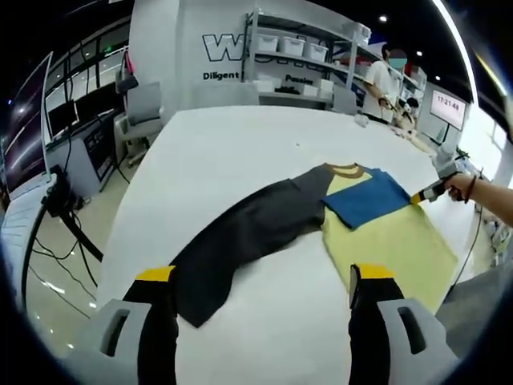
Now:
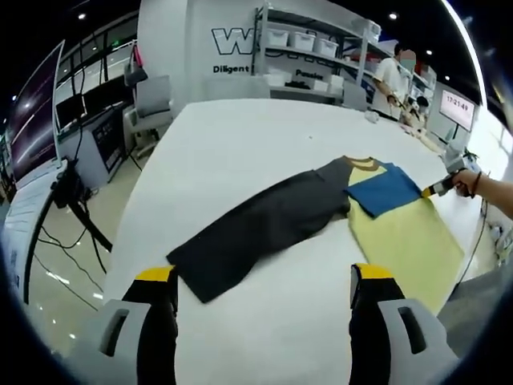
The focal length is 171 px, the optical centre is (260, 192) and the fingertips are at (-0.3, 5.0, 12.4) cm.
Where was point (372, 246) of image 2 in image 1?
[351, 258]
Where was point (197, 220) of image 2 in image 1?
[187, 229]
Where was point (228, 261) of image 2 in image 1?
[213, 272]
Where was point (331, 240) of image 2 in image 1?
[303, 253]
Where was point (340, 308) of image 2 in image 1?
[331, 313]
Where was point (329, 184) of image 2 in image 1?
[305, 194]
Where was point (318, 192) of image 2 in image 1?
[293, 202]
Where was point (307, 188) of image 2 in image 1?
[283, 197]
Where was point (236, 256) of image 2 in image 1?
[221, 267]
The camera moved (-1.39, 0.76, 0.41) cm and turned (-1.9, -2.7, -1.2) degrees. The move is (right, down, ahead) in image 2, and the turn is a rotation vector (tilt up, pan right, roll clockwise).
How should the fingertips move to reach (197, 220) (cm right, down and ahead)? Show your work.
In image 1: (187, 229)
Lens distortion: small
Without the rotation = (187, 229) rotated by (1.9, 2.7, 1.2) degrees = (196, 221)
Shift in x = 196 − 197 = -1 px, too small to triangulate
Depth by eye ≈ 25.5 cm
Right of the camera ≈ -10.0 cm
Down from the camera ≈ 4.4 cm
Offset = (right, down, depth) − fingertips = (-10.0, 4.4, 25.5) − (-0.3, 5.0, 12.4) = (-9.7, -0.6, 13.1) cm
Would the fingertips close on that exact spot? no
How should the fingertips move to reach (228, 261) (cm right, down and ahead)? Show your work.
In image 1: (213, 272)
Lens distortion: too large to triangulate
Depth by eye ≈ 20.8 cm
Right of the camera ≈ -4.3 cm
Down from the camera ≈ 9.0 cm
Offset = (right, down, depth) − fingertips = (-4.3, 9.0, 20.8) − (-0.3, 5.0, 12.4) = (-4.0, 4.0, 8.4) cm
Would the fingertips close on that exact spot? no
